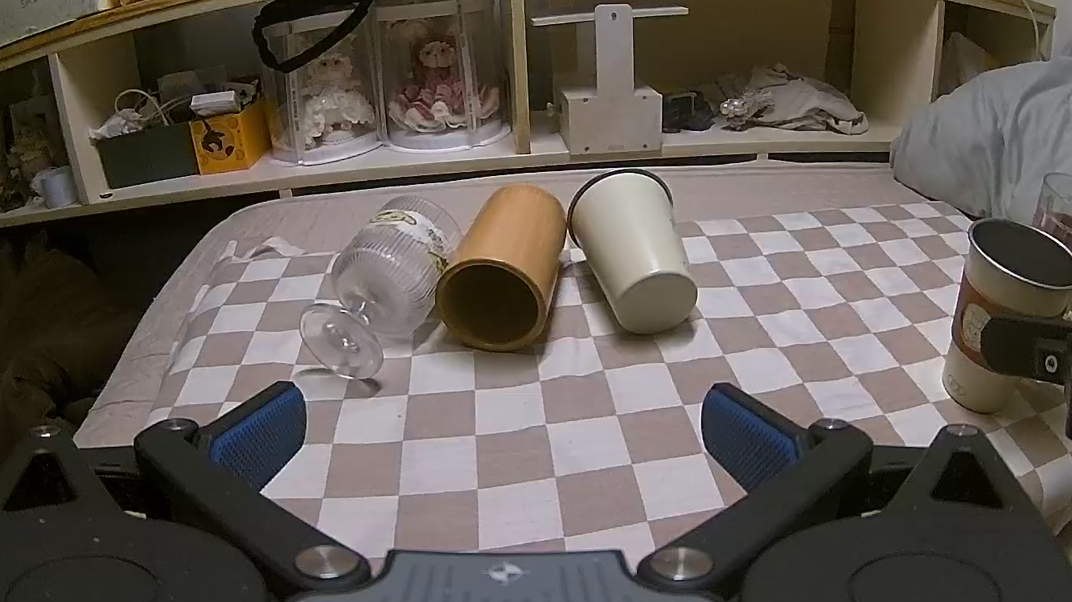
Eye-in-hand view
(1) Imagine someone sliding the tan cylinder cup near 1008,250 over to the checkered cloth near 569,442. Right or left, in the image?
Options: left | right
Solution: left
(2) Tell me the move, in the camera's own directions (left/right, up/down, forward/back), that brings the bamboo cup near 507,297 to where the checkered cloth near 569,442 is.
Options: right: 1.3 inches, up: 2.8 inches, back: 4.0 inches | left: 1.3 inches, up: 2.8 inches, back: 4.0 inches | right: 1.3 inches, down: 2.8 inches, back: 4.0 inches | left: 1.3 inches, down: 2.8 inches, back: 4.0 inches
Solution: right: 1.3 inches, down: 2.8 inches, back: 4.0 inches
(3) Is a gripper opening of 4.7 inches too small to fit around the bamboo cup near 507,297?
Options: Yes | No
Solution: No
